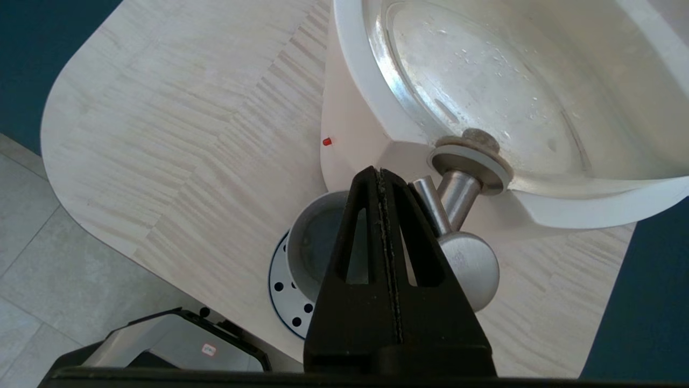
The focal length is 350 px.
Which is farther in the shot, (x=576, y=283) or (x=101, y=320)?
(x=101, y=320)

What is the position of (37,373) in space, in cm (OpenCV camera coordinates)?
(-90.2, 52.9, 101.5)

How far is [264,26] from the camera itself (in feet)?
1.33

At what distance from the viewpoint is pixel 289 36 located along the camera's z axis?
1.328 ft

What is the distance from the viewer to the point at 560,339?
1.176 ft

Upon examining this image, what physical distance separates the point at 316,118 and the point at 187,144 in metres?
0.14

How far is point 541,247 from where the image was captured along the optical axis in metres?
0.38

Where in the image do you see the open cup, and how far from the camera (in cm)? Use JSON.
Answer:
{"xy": [314, 246], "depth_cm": 20.9}

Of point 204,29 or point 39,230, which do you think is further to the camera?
point 39,230

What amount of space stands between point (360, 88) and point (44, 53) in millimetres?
807

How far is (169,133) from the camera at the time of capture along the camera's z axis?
0.37 m

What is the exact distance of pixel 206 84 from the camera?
38.2cm

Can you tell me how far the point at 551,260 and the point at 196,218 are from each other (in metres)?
0.38

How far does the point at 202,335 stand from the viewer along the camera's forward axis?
2.690 feet

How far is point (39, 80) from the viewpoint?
0.65 meters

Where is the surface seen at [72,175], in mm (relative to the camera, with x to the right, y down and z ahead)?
(-279, -18, 353)

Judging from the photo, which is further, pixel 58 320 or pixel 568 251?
pixel 58 320

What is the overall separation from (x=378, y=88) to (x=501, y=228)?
87 millimetres

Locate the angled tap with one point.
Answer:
(434, 201)
